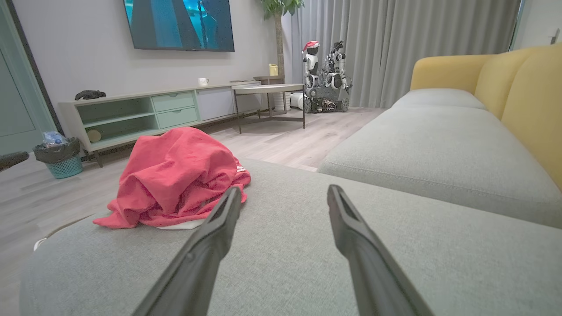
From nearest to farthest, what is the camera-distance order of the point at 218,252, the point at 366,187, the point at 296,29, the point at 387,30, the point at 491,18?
the point at 218,252, the point at 366,187, the point at 491,18, the point at 387,30, the point at 296,29

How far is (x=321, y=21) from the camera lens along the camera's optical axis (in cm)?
343.1

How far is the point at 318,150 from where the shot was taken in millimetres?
1720

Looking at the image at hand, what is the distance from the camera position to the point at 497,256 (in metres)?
0.226

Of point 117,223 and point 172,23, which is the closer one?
point 117,223

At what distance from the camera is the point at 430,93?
1836 mm

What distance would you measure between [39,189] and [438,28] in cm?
433.3

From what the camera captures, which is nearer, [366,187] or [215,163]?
[215,163]

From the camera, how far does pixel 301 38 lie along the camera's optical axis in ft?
12.144

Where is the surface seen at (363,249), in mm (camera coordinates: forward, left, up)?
(72, -27, -25)

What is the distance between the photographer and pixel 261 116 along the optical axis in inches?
123.09

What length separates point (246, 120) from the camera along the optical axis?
3005mm

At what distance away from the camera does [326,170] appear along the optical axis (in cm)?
63.7

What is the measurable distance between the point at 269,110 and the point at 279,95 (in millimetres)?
458

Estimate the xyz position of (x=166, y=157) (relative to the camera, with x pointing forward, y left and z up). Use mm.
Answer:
(338, 180, 29)

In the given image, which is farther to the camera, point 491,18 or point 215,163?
point 491,18

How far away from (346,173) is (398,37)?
3.359 metres

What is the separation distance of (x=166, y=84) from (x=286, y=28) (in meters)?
2.379

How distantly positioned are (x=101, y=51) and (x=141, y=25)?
0.407 m

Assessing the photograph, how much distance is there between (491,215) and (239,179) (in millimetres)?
407

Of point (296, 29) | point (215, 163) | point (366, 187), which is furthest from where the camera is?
point (296, 29)

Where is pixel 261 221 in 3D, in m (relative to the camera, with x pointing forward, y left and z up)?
(0.312, 0.029, -0.067)

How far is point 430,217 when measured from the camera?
0.303 meters
